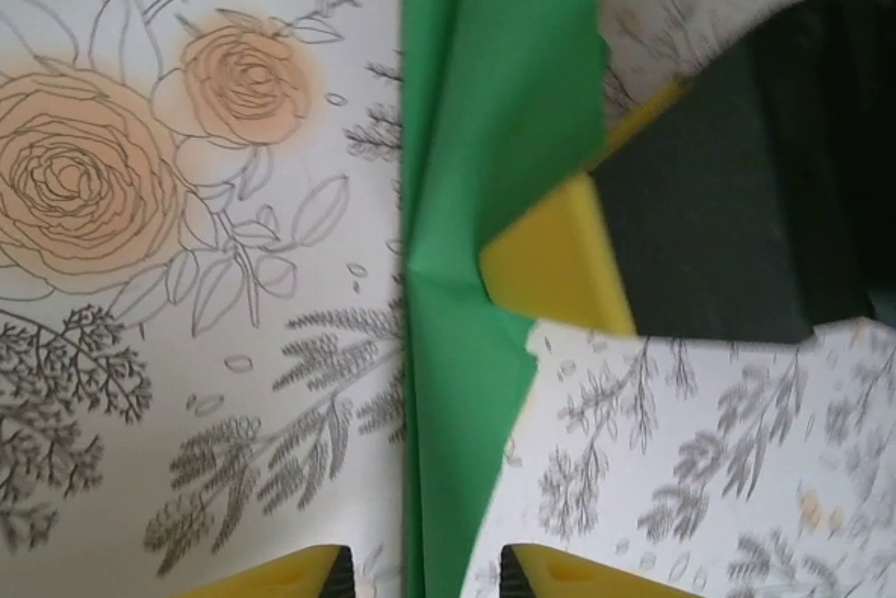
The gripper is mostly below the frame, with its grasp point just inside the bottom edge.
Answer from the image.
The floppy bright green paper sheet located at [504, 65] lies ahead of the gripper tips, along the gripper axis, by 95 millimeters.
The lateral shift required before the jaws line up with the floppy bright green paper sheet located at [504, 65] is 20 millimeters to the right.
